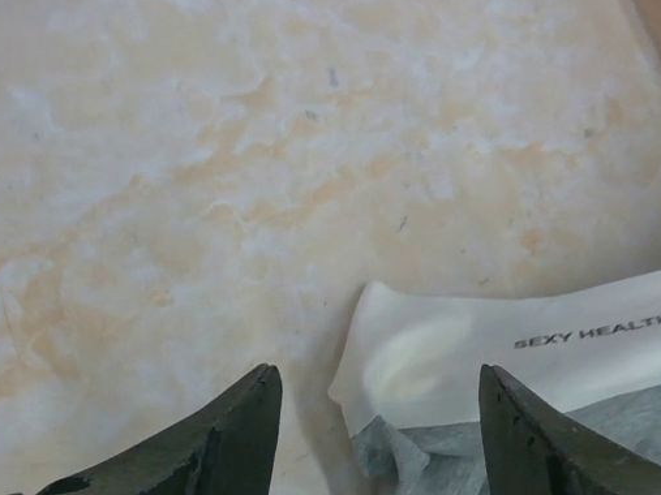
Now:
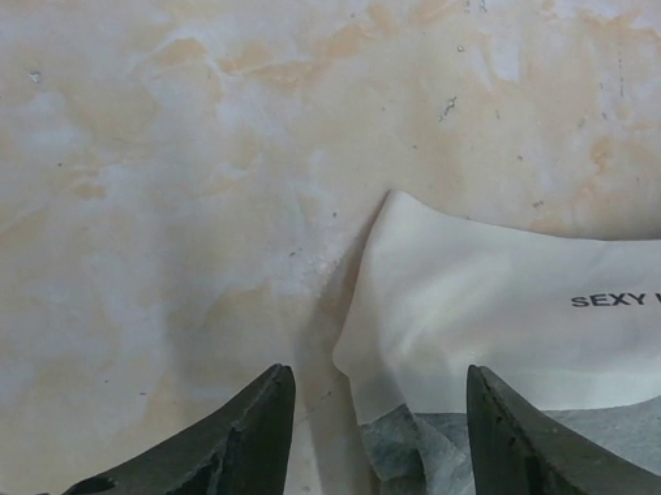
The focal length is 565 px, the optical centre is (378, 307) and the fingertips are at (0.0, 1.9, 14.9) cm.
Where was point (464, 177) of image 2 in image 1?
[420, 269]
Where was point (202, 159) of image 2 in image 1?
[233, 275]
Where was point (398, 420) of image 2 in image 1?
[376, 428]
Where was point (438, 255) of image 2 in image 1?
[402, 322]
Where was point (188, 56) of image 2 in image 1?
[223, 215]
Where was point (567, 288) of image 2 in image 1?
[512, 335]
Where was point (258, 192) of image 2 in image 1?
[271, 292]
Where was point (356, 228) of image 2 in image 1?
[343, 311]
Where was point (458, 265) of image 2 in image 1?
[422, 324]
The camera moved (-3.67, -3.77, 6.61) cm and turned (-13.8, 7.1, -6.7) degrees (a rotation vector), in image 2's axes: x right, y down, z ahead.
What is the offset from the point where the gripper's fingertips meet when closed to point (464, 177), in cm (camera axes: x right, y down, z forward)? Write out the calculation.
In image 1: (420, 269)
Lens distortion: small
Corrected for the turn = (420, 269) rotated by (13.8, -7.1, 6.7) degrees = (363, 129)
Disparity in x = 363 - 464 = -101 px
Pixels from centre = 363 - 378 = -15 px
Depth = (focal length * move right - pixels from centre * move ahead) / disparity = (565 * (-3.67) - (-15) * 6.61) / (-101) = (-2073.55 - (-99.15)) / (-101) = -1974.4 / (-101) = 19.5 cm
Right of the camera = (x - centre x) * depth / focal length = (464 - 378) * 19.5 / 565 = 3.0 cm
Down from the camera = (y - centre y) * depth / focal length = (177 - 307) * 19.5 / 565 = -4.5 cm
From the fingertips = (right, down, depth) - fingertips = (3.0, -4.5, 19.5) - (0.0, 1.9, 14.9) = (3.0, -6.4, 4.6) cm
Is that point where the fingertips would close? no
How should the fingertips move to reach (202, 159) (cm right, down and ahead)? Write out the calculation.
In image 1: (233, 275)
Lens distortion: small
Corrected for the turn = (233, 275) rotated by (13.8, -7.1, 6.7) degrees = (160, 106)
Disparity in y = 106 - 159 = -53 px
Pixels from centre = 106 - 307 = -201 px
Depth = (focal length * move down - pixels from centre * move ahead) / disparity = (565 * (-3.77) - (-201) * 6.61) / (-53) = (-2130.05 - (-1328.61)) / (-53) = -801.44 / (-53) = 15.1 cm
Right of the camera = (x - centre x) * depth / focal length = (202 - 378) * 15.1 / 565 = -4.7 cm
Down from the camera = (y - centre y) * depth / focal length = (159 - 307) * 15.1 / 565 = -4.0 cm
From the fingertips = (right, down, depth) - fingertips = (-4.7, -4.0, 15.1) - (0.0, 1.9, 14.9) = (-4.7, -5.9, 0.2) cm
Is that point where the fingertips would close? no
